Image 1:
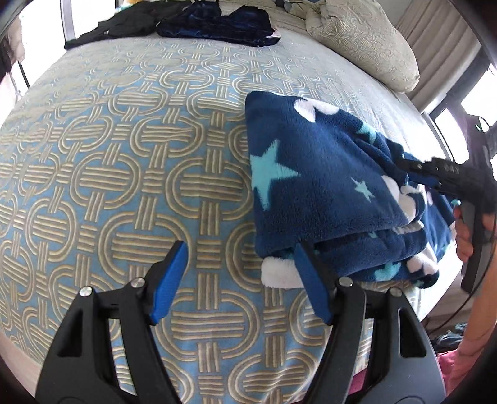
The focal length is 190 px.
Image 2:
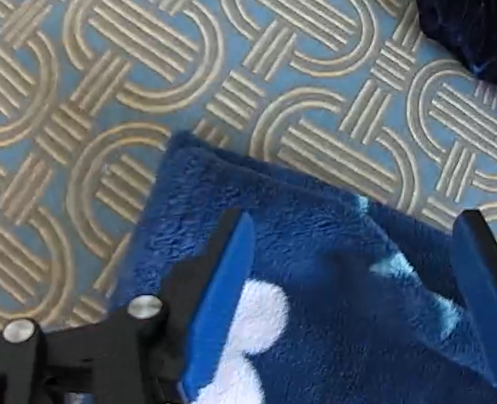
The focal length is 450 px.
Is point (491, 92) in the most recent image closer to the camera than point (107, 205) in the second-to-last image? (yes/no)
no

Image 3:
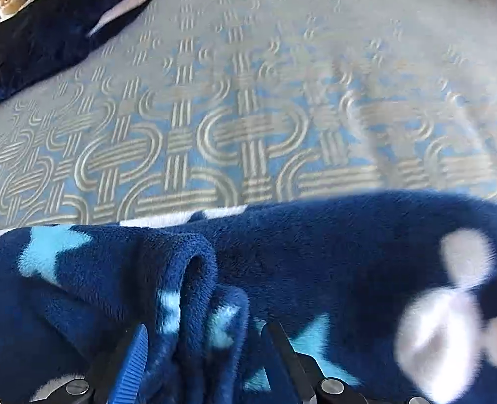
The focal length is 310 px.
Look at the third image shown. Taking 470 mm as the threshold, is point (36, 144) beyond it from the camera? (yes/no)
no

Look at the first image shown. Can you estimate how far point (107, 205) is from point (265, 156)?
151 mm

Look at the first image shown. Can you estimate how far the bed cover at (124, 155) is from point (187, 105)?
103 mm

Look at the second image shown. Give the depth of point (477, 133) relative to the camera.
213 mm

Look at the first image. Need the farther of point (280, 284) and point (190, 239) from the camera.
point (190, 239)

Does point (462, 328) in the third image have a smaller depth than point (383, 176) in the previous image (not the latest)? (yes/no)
yes

